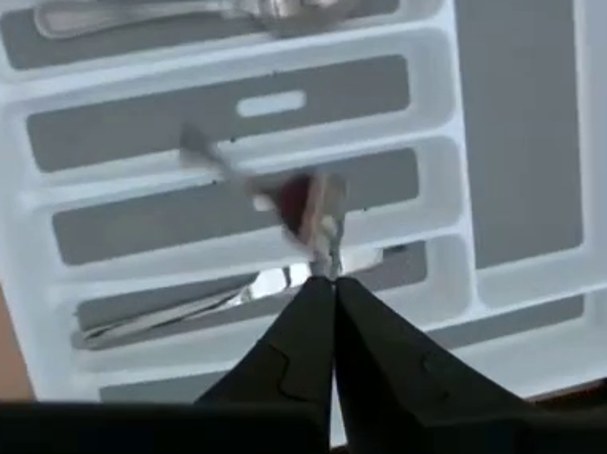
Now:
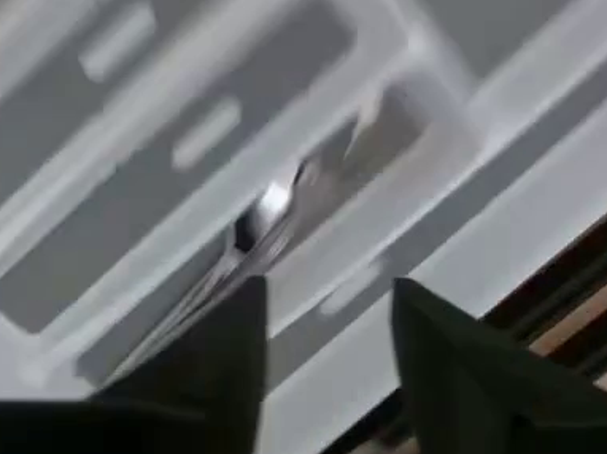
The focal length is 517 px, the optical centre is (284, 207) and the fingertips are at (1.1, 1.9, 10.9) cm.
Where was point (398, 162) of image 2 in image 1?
[403, 287]
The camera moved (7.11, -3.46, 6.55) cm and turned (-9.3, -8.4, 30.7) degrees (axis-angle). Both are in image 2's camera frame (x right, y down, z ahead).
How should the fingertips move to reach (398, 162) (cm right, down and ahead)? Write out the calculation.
Same point in image 1: (403, 287)
Lens distortion: small
Without the rotation = (403, 287) rotated by (9.3, 8.4, -30.7) degrees = (486, 112)
Disparity in x = 486 - 398 = 88 px
Pixels from centre = 486 - 284 = 202 px
Depth = (focal length * move right - pixels from centre * move ahead) / disparity = (517 * 7.11 - 202 * 6.55) / 88 = (3675.87 - 1323.1) / 88 = 2352.77 / 88 = 26.7 cm
Right of the camera = (x - centre x) * depth / focal length = (398 - 284) * 26.7 / 517 = 5.9 cm
Down from the camera = (y - centre y) * depth / focal length = (162 - 207) * 26.7 / 517 = -2.3 cm
From the fingertips = (right, down, depth) - fingertips = (5.9, -2.3, 26.7) - (1.1, 1.9, 10.9) = (4.8, -4.2, 15.8) cm
Between the fingers? no
